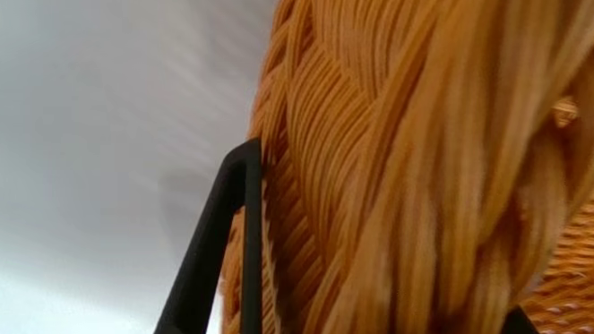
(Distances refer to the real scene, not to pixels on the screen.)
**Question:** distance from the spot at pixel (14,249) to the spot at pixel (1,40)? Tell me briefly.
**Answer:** I'd say 3.1 inches.

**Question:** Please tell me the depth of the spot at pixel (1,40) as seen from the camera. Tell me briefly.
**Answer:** Maybe 6.0 inches.

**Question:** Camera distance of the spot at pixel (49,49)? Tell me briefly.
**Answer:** 6.3 inches from the camera.

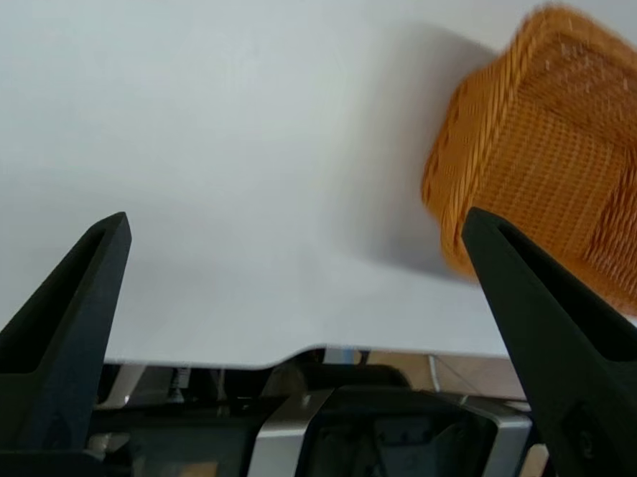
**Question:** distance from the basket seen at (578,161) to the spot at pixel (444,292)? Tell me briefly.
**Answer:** I'd say 7.3 inches.

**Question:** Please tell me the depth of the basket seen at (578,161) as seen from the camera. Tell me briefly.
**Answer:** Maybe 19.3 inches.

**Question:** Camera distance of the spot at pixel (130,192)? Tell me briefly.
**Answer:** 12.8 inches from the camera.

